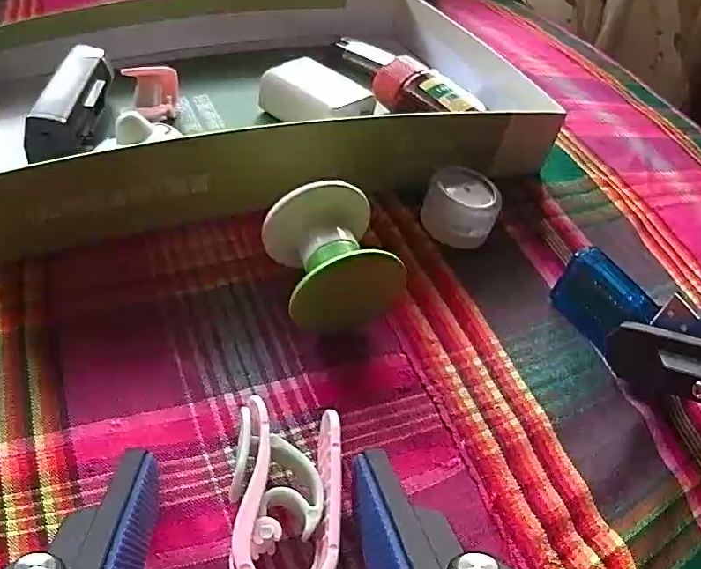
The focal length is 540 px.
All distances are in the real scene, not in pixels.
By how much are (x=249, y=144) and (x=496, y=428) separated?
0.112 metres

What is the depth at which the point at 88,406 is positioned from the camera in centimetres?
12.6

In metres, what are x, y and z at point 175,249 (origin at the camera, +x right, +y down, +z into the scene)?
(-0.056, -0.012, 0.169)

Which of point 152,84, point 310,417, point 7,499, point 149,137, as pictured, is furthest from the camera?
point 152,84

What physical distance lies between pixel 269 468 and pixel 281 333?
49 millimetres

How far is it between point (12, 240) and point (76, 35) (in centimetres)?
14.6

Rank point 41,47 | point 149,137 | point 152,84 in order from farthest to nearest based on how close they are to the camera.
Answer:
point 41,47, point 152,84, point 149,137

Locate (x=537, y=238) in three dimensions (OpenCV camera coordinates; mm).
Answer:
(76, -19, 211)

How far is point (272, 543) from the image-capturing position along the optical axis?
10.2 centimetres

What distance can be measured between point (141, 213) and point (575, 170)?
207 mm

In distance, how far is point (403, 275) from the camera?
0.149 metres

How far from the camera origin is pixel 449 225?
189 millimetres

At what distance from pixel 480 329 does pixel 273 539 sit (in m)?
0.097

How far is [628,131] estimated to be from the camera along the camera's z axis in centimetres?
31.5

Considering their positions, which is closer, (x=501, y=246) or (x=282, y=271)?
(x=282, y=271)

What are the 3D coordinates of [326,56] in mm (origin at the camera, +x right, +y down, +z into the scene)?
(-9, -127, 284)

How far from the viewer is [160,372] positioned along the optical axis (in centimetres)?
13.8

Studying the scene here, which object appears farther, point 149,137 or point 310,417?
point 149,137

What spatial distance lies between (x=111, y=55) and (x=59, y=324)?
175mm

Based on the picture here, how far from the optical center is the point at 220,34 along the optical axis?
27.0 centimetres

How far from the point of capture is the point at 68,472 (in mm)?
113

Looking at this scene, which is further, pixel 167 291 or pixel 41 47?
pixel 41 47

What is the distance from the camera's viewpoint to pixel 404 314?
0.553 ft
